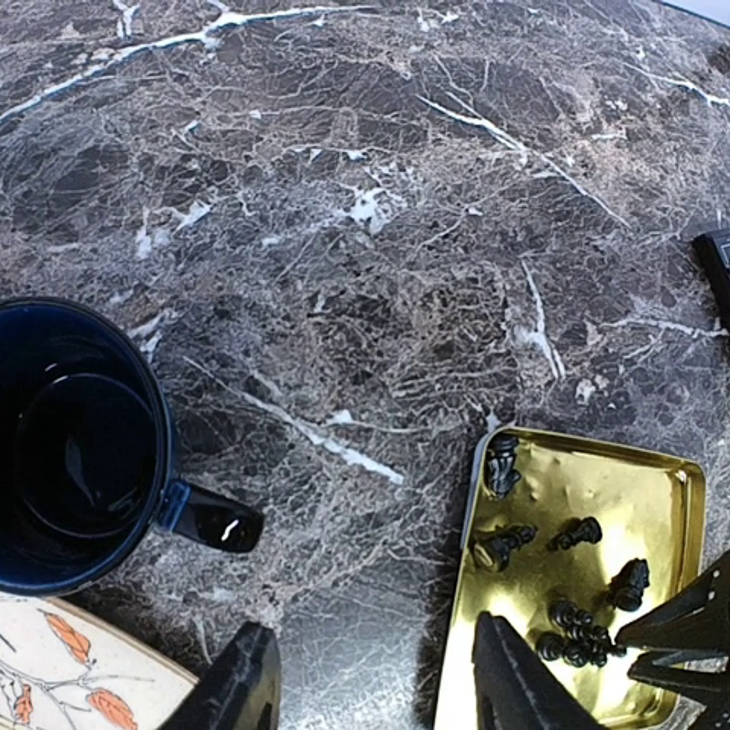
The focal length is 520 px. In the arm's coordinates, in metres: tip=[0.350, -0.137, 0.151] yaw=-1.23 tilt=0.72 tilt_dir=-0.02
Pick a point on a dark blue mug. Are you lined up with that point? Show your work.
Dark blue mug: pixel (40, 440)
Where the gripper would land if lowered straight down: (282, 560)
Gap right in the picture: about -0.111 m
Gap up in the picture: about 0.049 m
Picture right, in the arm's axes = (cos(yaw), sin(yaw)) = (cos(-1.23), sin(-1.23)) = (0.334, -0.942)
Picture up, in the arm's axes = (-sin(yaw), cos(yaw)) = (0.942, 0.334)
Move = gap right * picture right + gap up * picture up = -0.111 * (0.334, -0.942) + 0.049 * (0.942, 0.334) = (0.009, 0.121) m
Target = tip + move = (0.350, -0.137) + (0.009, 0.121) = (0.359, -0.016) m
Length of the move = sqrt(0.009^2 + 0.121^2) = 0.121 m
Lined up (within 0.02 m)? 0.121 >= 0.02, so no
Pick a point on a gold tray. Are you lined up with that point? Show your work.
Gold tray: pixel (645, 495)
Where the gripper would land if lowered straight down: (282, 560)
Gap right in the picture: about 0.216 m
Gap up in the picture: about 0.020 m
Picture right, in the arm's axes = (cos(yaw), sin(yaw)) = (cos(-1.23), sin(-1.23)) = (0.334, -0.942)
Picture up, in the arm's axes = (-sin(yaw), cos(yaw)) = (0.942, 0.334)
Move = gap right * picture right + gap up * picture up = 0.216 * (0.334, -0.942) + 0.020 * (0.942, 0.334) = (0.091, -0.197) m
Target = tip + move = (0.350, -0.137) + (0.091, -0.197) = (0.441, -0.334) m
Length of the move = sqrt(0.091^2 + (-0.197)^2) = 0.217 m
Lined up (within 0.02 m)? 0.217 >= 0.02, so no
